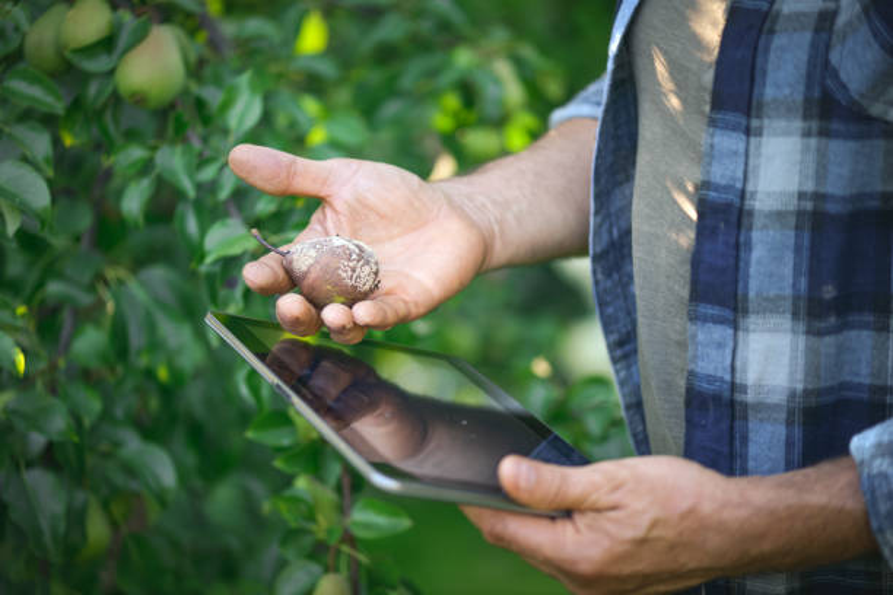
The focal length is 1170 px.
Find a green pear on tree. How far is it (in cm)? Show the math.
Position in the image: (152, 70)
Edge pixels: (136, 104), (171, 26)
Apparent size = sqrt((171 - 136)^2 + (104 - 26)^2) = 85 px
Real size: about 6.3 cm
Distance = focal length * real size / apparent size = 1170 * 6.3 / 85 = 86.7 cm
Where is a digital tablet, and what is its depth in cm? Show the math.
Position in the image: (401, 411)
Edge pixels: (206, 321), (582, 464)
Apparent size = sqrt((582 - 206)^2 + (464 - 321)^2) = 402 px
Real size: about 25.4 cm
Distance = focal length * real size / apparent size = 1170 * 25.4 / 402 = 73.9 cm
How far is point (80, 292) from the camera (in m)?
0.915
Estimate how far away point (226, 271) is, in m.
0.864
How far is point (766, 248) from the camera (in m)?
0.768
